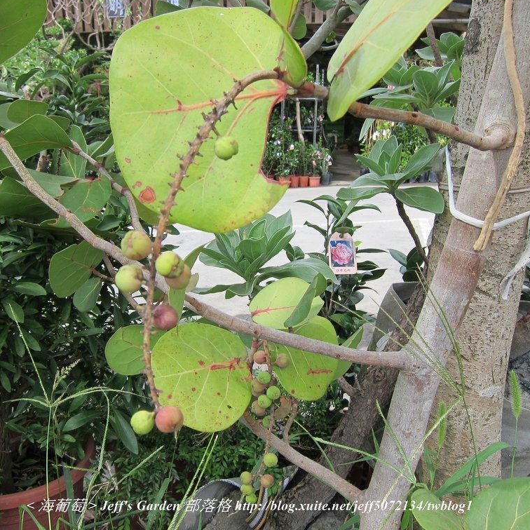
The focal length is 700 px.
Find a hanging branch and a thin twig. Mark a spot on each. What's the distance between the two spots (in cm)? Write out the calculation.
Hanging branch: pixel (422, 120), depth ≈ 51.8 cm
Thin twig: pixel (162, 286), depth ≈ 61.2 cm
Gap in the image plane ≈ 23.9 cm
Depth gap = 61.2 - 51.8 = 9.4 cm
Straight-line distance = sqrt(gap in the image plane^2 + depth gap^2) = sqrt(23.9^2 + 9.4^2) = 25.7 cm
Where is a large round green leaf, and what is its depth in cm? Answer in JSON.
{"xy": [178, 104], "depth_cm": 51.1}
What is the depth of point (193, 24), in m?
0.51
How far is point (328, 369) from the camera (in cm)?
74.0
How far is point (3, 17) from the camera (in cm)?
58.5
